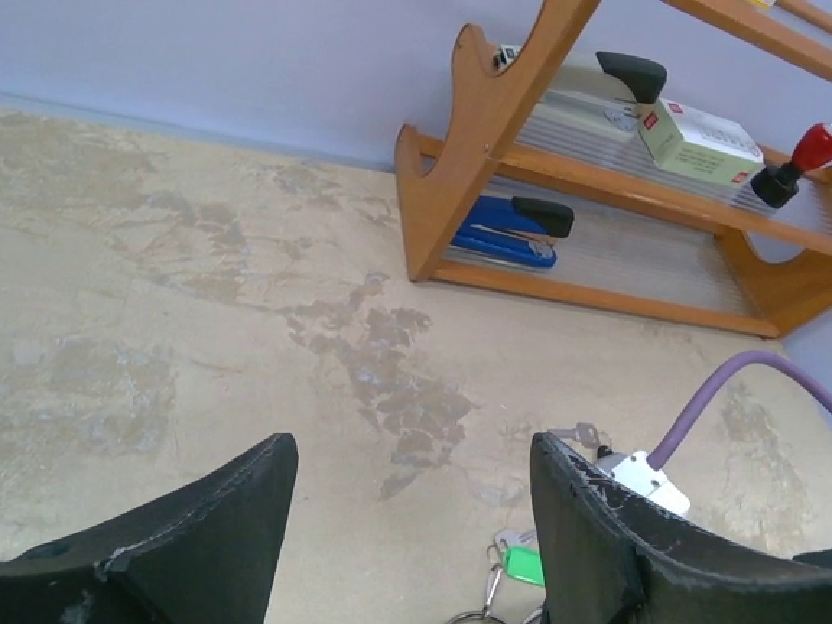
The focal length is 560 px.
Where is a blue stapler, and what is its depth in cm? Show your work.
Position in the image: (504, 230)
Endpoints: (506, 261), (519, 196)
Apparent size = sqrt((519 - 506)**2 + (261 - 196)**2) = 66 px
Physical size ~ 6.5 cm
Depth = focal length * physical size / apparent size = 560 * 6.5 / 66 = 55.2 cm
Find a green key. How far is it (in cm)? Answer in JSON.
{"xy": [520, 562], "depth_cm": 40.9}
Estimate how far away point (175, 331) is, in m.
0.398
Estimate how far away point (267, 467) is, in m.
0.122
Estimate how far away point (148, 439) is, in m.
0.353
